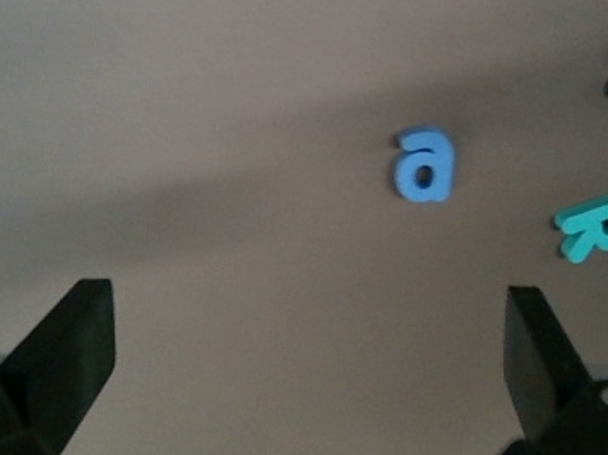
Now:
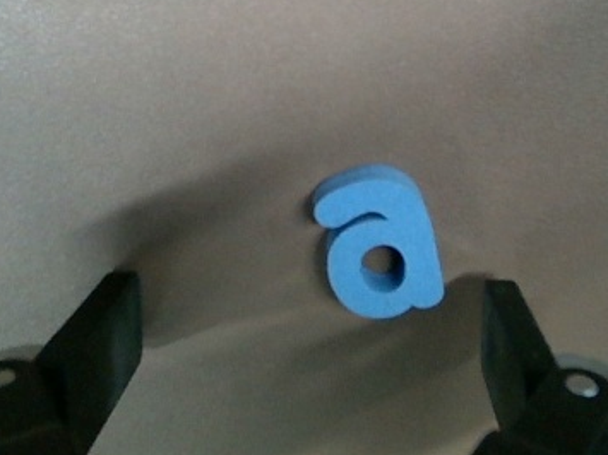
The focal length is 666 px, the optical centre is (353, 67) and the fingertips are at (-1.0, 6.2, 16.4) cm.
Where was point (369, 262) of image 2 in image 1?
[418, 172]
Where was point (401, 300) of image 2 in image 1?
[427, 195]
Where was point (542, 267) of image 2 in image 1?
[492, 197]
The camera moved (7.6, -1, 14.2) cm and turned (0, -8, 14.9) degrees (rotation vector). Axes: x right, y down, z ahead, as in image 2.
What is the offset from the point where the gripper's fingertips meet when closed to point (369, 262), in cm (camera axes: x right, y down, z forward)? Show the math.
Match in image 1: (418, 172)
Lens distortion: small
Without the rotation = (418, 172) rotated by (0, 8, -14.9) degrees = (539, 142)
Parallax in x = 539 - 369 = 170 px
Pixels from centre = 539 - 353 = 186 px
Depth = (focal length * move right - pixels from centre * move ahead) / parallax = (666 * 7.6 - 186 * 14.2) / 170 = (5061.6 - 2641.2) / 170 = 2420.4 / 170 = 14.2 cm
Right of the camera = (x - centre x) * depth / focal length = (369 - 353) * 14.2 / 666 = 0.3 cm
Down from the camera = (y - centre y) * depth / focal length = (262 - 67) * 14.2 / 666 = 4.2 cm
From the fingertips = (right, down, depth) - fingertips = (0.3, 4.2, 14.2) - (-1.0, 6.2, 16.4) = (1.3, -2.0, -2.2) cm
Between the fingers? no
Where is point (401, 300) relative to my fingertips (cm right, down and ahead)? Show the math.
Match in image 1: (427, 195)
Lens distortion: small
Without the rotation = (427, 195) rotated by (0, 8, -14.9) degrees = (554, 162)
Parallax in x = 554 - 401 = 153 px
Pixels from centre = 554 - 353 = 201 px
Depth = (focal length * move right - pixels from centre * move ahead) / parallax = (666 * 7.6 - 201 * 14.2) / 153 = (5061.6 - 2854.2) / 153 = 2207.4 / 153 = 14.4 cm
Right of the camera = (x - centre x) * depth / focal length = (401 - 353) * 14.4 / 666 = 1.0 cm
Down from the camera = (y - centre y) * depth / focal length = (300 - 67) * 14.4 / 666 = 5.0 cm
From the fingertips = (right, down, depth) - fingertips = (1.0, 5.0, 14.4) - (-1.0, 6.2, 16.4) = (2.0, -1.2, -2.0) cm
Between the fingers? maybe
